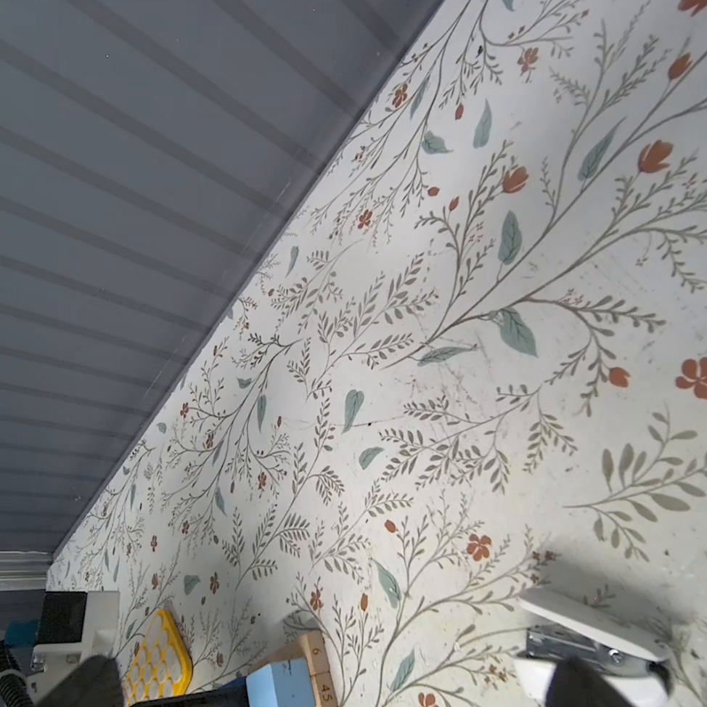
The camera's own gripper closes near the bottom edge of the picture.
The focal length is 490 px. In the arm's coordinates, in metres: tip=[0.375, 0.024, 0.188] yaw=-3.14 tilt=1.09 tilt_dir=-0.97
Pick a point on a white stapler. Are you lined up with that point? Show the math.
White stapler: at (585, 634)
Where the gripper would land if lowered vertically: (611, 634)
Gap right in the image ≈ -0.009 m
Gap up in the image ≈ 0.000 m
Image right, in the arm's axes = (cos(yaw), sin(yaw)) = (cos(-3.14), sin(-3.14)) = (-1.000, -0.002)
Image up, in the arm's axes = (-sin(yaw), cos(yaw)) = (0.002, -1.000)
Move = gap right * image right + gap up * image up = -0.009 * (-1.000, -0.002) + 0.000 * (0.002, -1.000) = (0.009, 0.000) m
Goal = tip + move = (0.375, 0.024) + (0.009, 0.000) = (0.384, 0.024) m
Distance to move = sqrt(0.009^2 + 0.000^2) = 0.009 m
Lined up (within 0.02 m)? 0.009 < 0.02, so yes
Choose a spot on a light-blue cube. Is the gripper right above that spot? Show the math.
Light-blue cube: at (280, 684)
Where the gripper would land if lowered vertically: (611, 634)
Gap right in the image ≈ -0.198 m
Gap up in the image ≈ -0.036 m
Image right, in the arm's axes = (cos(yaw), sin(yaw)) = (cos(-3.14), sin(-3.14)) = (-1.000, -0.002)
Image up, in the arm's axes = (-sin(yaw), cos(yaw)) = (0.002, -1.000)
Move = gap right * image right + gap up * image up = -0.198 * (-1.000, -0.002) + (-0.036) * (0.002, -1.000) = (0.198, 0.036) m
Goal = tip + move = (0.375, 0.024) + (0.198, 0.036) = (0.573, 0.060) m
Distance to move = sqrt(0.198^2 + 0.036^2) = 0.201 m
Lined up (within 0.02 m)? 0.201 >= 0.02, so no
